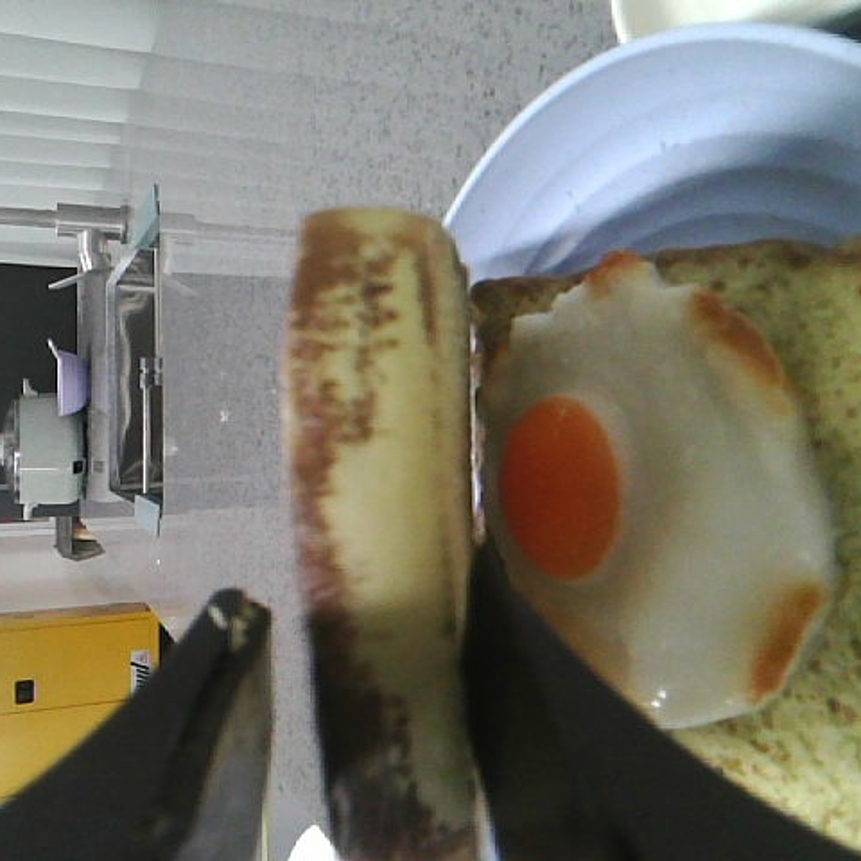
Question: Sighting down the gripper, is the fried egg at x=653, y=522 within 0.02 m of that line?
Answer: Nope.

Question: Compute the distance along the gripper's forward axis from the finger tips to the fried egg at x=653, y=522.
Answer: Approx. 4.7 cm.

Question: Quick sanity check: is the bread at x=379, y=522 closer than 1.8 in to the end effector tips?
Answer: Yep.

